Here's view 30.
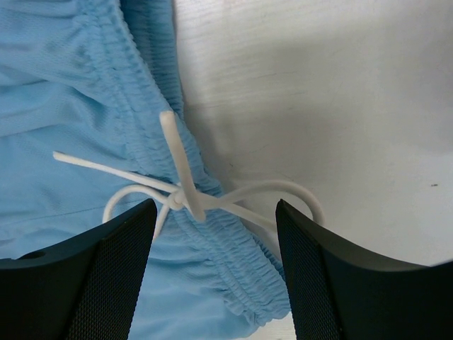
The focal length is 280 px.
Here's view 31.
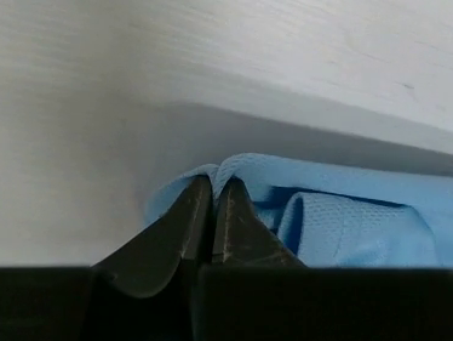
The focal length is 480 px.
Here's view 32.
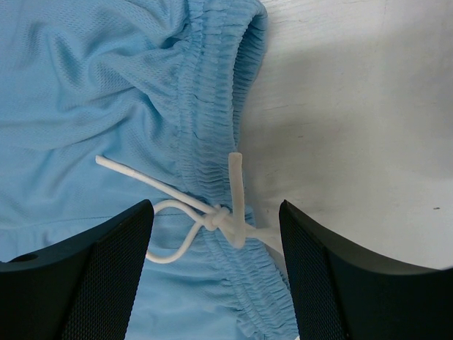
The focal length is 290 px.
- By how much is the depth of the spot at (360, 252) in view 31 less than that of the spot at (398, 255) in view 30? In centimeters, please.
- 3.6 centimeters
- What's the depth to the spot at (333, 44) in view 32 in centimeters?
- about 17.6 centimeters
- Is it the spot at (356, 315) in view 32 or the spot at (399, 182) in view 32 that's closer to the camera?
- the spot at (356, 315) in view 32
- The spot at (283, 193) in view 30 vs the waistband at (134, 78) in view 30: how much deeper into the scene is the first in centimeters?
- about 5.2 centimeters
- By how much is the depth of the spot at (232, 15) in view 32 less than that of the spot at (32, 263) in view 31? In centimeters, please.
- 7.5 centimeters
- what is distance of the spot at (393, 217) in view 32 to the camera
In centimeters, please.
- about 22.3 centimeters
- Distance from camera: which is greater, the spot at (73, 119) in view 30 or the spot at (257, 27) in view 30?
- the spot at (73, 119) in view 30
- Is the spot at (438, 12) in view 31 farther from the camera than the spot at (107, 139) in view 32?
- no
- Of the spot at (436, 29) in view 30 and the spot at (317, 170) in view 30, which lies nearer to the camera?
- the spot at (436, 29) in view 30
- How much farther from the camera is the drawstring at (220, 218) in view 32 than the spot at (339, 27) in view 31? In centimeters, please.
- 3.0 centimeters
